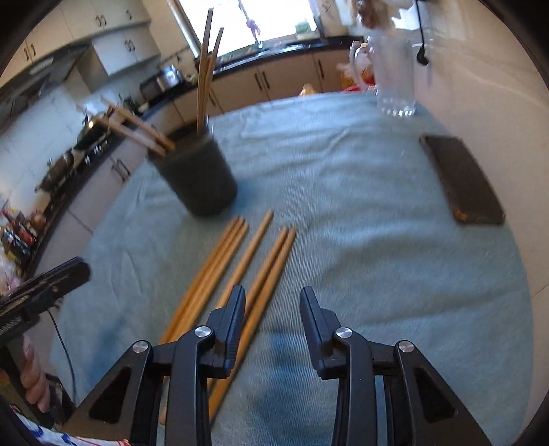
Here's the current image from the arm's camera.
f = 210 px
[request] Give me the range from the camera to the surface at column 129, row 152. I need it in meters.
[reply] approx. 0.981 m
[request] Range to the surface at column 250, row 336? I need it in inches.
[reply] approx. 5.9 in
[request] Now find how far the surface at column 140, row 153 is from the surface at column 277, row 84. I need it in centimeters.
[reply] approx. 98.6 cm
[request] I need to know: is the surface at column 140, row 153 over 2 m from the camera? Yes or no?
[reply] no
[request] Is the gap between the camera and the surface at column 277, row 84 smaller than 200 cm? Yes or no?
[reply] yes
